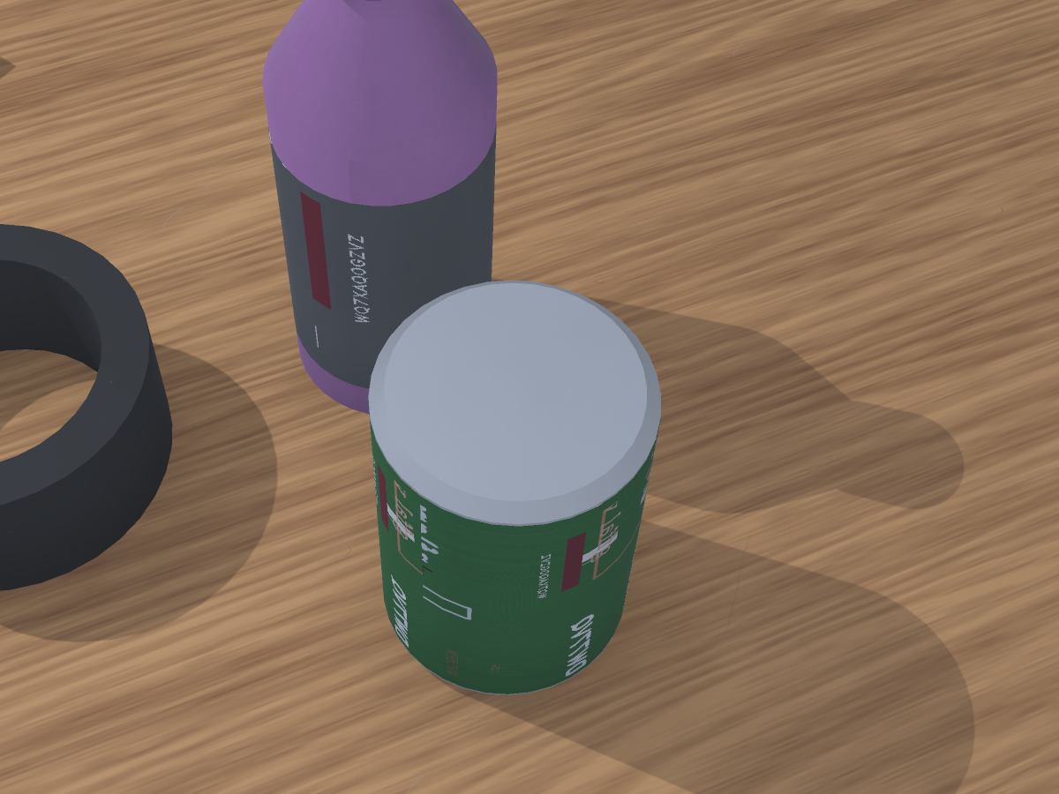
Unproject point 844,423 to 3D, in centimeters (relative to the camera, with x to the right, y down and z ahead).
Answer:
(10.4, 0.9, 53.6)

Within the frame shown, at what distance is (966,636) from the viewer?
0.494 metres

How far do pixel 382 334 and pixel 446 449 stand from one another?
4.16 inches

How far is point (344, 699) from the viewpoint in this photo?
1.558ft

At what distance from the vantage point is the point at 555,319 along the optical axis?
41.8cm

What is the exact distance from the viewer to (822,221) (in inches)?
22.99

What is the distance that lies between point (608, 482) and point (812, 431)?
0.159 metres

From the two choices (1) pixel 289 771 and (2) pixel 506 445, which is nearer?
(2) pixel 506 445

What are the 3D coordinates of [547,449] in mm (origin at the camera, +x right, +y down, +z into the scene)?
(4, 13, 396)

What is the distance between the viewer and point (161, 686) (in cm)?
47.5

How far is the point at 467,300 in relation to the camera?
42.0 cm

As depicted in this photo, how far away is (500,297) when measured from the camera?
42.1 cm

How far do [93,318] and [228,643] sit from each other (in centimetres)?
10.7

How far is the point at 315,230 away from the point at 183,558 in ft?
0.373

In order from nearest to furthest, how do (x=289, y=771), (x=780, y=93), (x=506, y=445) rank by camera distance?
(x=506, y=445)
(x=289, y=771)
(x=780, y=93)

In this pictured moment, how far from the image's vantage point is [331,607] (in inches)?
19.34

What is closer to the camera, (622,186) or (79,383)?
(79,383)

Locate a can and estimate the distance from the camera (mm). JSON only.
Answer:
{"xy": [510, 481], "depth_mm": 390}
